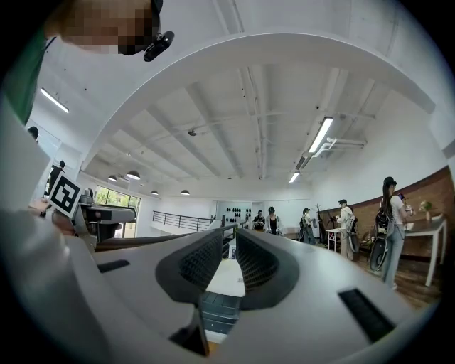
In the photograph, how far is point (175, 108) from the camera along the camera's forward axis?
2426 millimetres

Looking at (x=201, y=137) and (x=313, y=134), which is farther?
(x=201, y=137)

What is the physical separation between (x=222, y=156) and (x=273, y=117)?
260.9 centimetres

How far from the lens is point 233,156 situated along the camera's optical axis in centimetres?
458.4

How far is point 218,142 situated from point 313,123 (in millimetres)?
2909

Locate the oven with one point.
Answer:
(218, 305)

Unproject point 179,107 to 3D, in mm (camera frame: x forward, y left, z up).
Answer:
(2410, 1329, 1895)

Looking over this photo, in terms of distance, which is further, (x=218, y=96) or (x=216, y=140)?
(x=216, y=140)

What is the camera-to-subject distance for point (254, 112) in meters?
2.352

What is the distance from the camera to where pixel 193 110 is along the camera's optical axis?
247.6cm

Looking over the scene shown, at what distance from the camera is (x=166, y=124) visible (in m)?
2.977

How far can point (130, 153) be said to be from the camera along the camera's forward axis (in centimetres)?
403.9

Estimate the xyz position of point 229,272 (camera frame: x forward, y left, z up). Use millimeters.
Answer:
(359, 0, -384)

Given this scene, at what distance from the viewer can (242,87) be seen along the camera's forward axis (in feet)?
5.453

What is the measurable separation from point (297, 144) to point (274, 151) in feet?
2.868

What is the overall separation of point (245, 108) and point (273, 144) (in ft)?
5.462

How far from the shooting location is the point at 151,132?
3.300 metres

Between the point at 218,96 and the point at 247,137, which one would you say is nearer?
the point at 218,96
